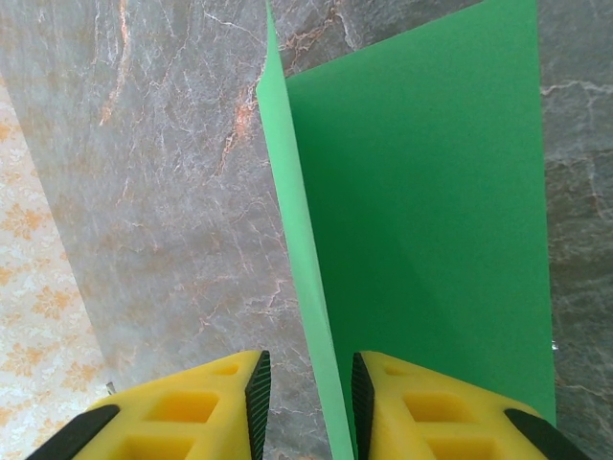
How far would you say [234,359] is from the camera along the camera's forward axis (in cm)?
8.3

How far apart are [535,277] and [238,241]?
0.131 m

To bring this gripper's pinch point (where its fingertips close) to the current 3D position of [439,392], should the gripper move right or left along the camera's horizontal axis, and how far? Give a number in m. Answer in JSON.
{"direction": "right", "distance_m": 0.024}

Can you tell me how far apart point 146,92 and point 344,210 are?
0.495 feet

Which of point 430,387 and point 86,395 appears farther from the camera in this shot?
point 86,395

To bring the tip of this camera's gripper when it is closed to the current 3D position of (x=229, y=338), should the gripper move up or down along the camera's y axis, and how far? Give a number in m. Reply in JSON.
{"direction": "down", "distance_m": 0.033}

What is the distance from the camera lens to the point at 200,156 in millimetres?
187

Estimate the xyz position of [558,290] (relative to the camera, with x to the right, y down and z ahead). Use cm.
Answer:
(5.8, 1.5, 8.7)

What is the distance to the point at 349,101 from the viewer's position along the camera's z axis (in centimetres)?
11.1

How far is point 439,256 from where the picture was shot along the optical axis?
0.105 meters

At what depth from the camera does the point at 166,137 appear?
0.207m

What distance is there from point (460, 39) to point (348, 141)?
42 mm

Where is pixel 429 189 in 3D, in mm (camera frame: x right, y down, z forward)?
(32, -10, 101)

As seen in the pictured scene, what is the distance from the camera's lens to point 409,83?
0.096 m

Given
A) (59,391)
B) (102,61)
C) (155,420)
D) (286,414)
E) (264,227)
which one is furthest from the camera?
(59,391)

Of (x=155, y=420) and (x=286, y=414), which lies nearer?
(x=155, y=420)

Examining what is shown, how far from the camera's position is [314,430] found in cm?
18.7

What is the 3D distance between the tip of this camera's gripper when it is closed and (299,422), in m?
0.122

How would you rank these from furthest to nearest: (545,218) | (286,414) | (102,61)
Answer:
(102,61), (286,414), (545,218)

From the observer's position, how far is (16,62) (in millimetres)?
421

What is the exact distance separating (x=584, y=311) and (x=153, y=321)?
328mm

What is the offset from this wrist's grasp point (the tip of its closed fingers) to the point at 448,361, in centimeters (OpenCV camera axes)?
(4.2, 0.6, 2.0)

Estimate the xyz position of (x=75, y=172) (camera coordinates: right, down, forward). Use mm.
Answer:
(-241, -56, 380)

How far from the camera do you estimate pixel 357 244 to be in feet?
0.413

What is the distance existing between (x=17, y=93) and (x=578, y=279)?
1.999ft

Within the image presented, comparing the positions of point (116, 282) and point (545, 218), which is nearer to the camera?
point (545, 218)

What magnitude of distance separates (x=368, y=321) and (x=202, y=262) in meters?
0.123
